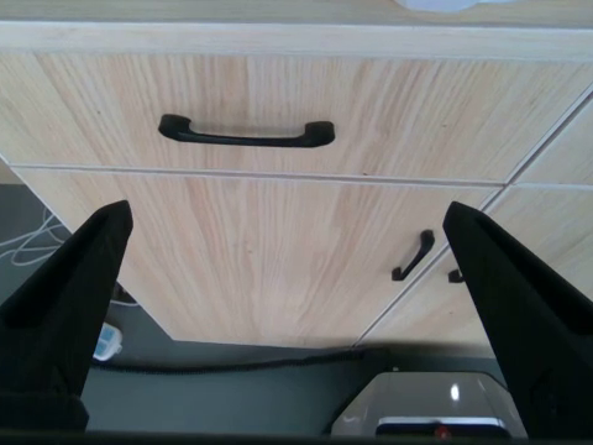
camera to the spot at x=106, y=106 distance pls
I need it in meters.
~0.280 m

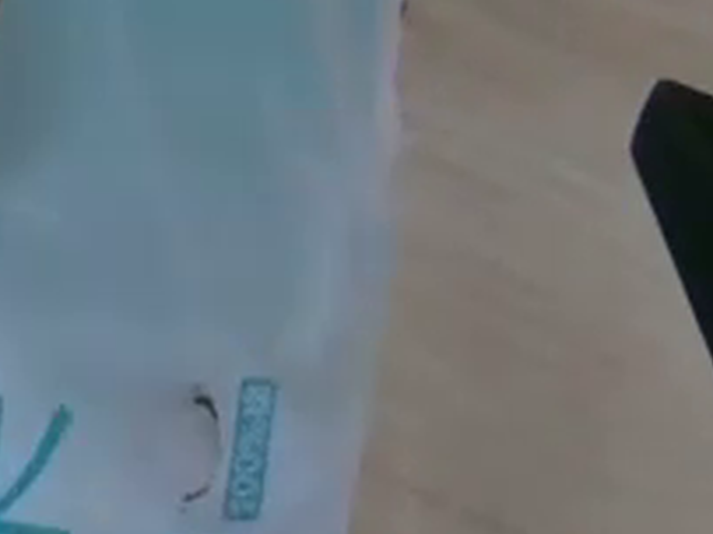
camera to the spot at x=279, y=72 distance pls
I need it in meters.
~0.122 m

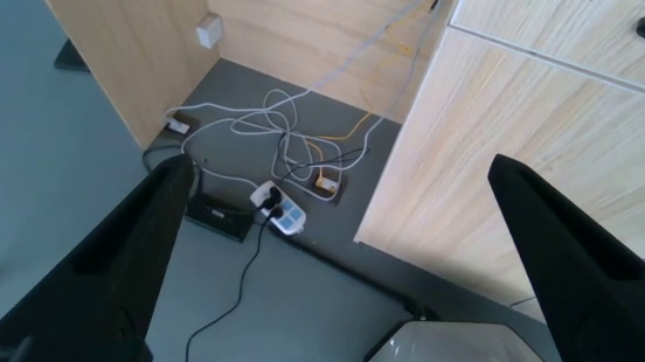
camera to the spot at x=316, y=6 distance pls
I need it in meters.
~0.983 m

